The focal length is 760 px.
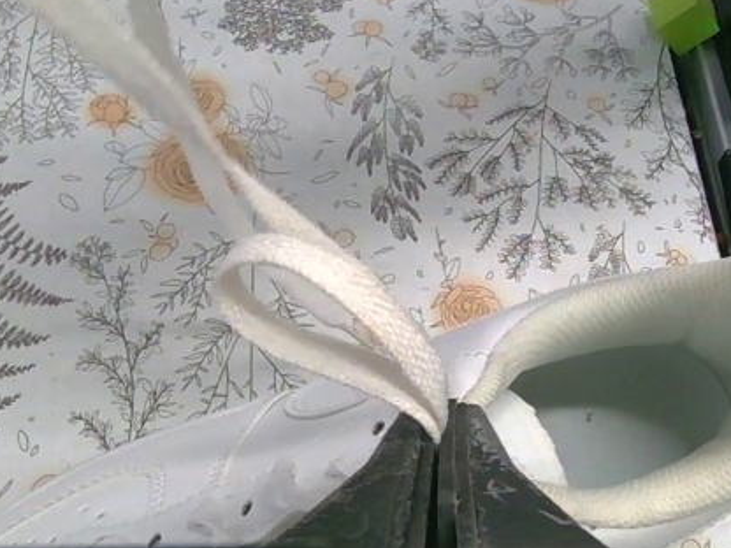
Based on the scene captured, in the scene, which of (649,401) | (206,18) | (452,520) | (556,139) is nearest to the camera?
(452,520)

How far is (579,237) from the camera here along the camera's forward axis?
0.332 m

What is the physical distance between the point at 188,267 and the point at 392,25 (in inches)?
6.90

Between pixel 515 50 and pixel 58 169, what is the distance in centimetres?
23.0

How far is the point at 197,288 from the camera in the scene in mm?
323

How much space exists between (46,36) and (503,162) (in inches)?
9.39

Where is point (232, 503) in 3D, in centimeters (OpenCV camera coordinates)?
(-3.6, 6.3, 20.8)

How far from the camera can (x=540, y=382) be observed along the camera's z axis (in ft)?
0.834

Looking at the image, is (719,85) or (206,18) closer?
(719,85)

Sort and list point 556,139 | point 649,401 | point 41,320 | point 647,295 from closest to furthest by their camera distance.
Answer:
point 647,295, point 649,401, point 41,320, point 556,139

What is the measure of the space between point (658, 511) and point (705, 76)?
290 mm

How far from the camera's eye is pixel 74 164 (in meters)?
0.361

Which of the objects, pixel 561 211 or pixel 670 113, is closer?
pixel 561 211

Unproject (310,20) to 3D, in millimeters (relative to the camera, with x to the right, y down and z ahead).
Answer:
(-27, -132, 411)

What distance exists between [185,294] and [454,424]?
21.7cm

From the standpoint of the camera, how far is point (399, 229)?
33.7cm

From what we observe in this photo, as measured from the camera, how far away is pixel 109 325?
0.315 meters

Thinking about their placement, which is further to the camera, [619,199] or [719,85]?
[719,85]

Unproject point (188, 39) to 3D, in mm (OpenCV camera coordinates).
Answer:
(-87, -118, 404)

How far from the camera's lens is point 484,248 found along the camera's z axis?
330 millimetres

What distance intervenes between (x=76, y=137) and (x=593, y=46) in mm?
261

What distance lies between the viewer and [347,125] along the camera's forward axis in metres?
0.371

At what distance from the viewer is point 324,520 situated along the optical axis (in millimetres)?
85
